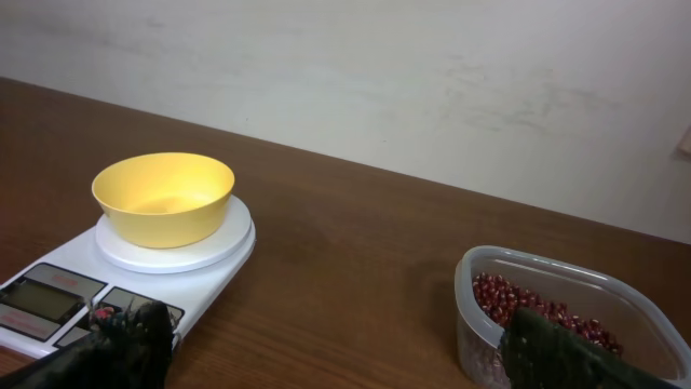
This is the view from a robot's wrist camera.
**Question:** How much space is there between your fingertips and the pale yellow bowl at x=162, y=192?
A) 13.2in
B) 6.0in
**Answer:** A)

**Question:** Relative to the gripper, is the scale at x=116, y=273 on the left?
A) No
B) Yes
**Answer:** B)

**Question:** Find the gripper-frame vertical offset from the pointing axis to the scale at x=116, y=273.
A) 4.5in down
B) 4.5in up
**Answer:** A)

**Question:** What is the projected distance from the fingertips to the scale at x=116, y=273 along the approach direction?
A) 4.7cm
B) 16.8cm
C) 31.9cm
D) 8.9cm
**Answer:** B)

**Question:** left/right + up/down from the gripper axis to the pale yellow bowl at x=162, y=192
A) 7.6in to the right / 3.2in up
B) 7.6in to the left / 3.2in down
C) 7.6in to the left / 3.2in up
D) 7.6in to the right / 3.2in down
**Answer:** B)

